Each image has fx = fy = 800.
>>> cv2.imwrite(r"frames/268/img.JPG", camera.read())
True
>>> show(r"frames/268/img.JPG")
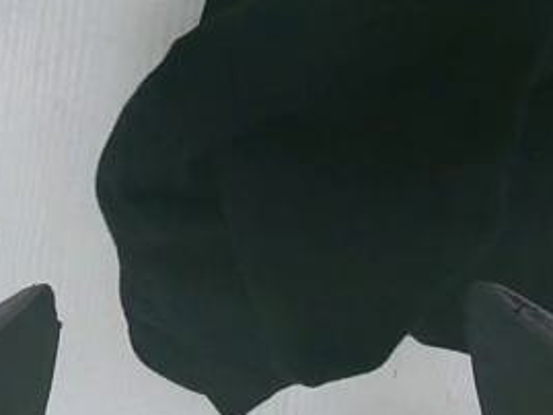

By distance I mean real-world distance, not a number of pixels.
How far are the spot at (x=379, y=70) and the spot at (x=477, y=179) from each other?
About 4.6 cm, straight-line.
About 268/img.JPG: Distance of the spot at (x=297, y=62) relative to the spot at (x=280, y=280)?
~7.0 cm
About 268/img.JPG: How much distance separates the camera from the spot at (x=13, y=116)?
I'd say 37.0 cm.
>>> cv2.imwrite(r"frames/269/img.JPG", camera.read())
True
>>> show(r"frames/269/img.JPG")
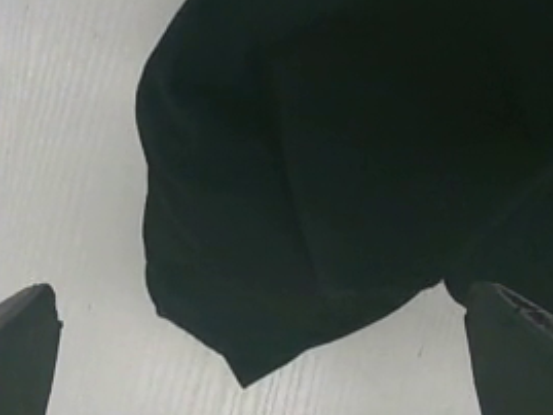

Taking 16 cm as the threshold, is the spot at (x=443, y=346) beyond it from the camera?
Yes
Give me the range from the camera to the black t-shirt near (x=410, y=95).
That's 24.1 cm.
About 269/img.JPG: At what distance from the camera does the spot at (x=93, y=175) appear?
36.3 cm.
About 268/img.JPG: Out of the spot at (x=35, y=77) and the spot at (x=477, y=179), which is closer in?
The spot at (x=477, y=179), by the look of it.
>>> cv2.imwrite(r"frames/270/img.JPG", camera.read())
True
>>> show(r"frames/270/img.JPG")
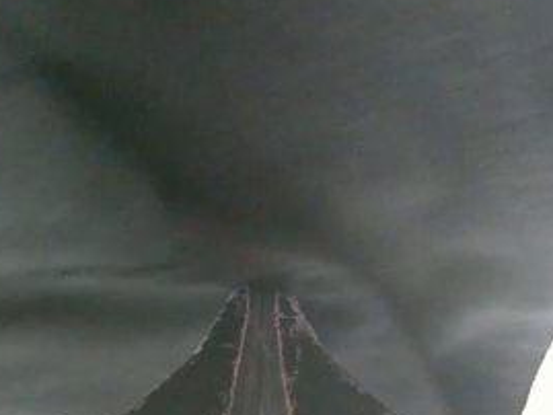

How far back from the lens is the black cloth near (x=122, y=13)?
Its depth is about 10.9 cm.
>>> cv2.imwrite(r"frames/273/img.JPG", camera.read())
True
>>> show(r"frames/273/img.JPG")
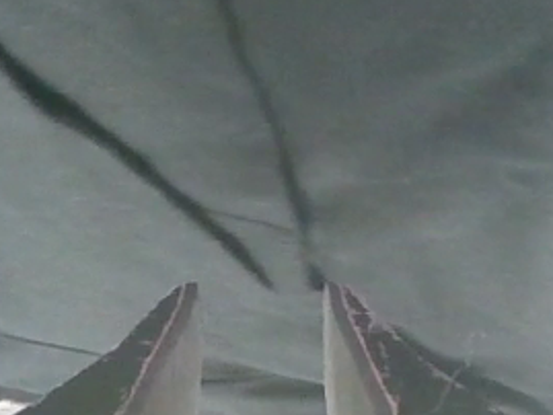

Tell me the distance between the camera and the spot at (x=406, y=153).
That's 13.6 cm.
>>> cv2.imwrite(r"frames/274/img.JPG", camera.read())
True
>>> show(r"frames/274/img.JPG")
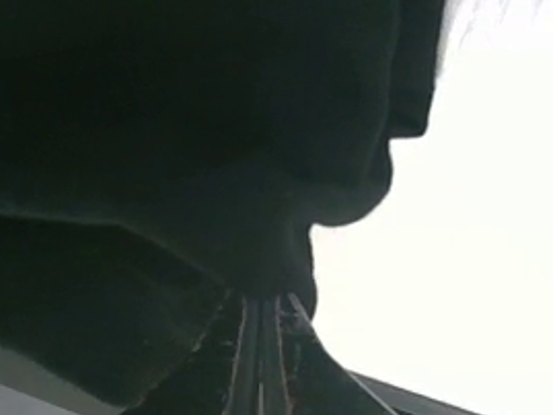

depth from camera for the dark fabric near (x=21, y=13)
It's roughly 19.7 cm from the lens.
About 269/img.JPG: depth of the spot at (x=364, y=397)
Maybe 36.8 cm.
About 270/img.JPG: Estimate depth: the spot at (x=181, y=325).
Depth: 15.5 cm.
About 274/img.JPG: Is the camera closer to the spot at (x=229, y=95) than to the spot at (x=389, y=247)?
Yes
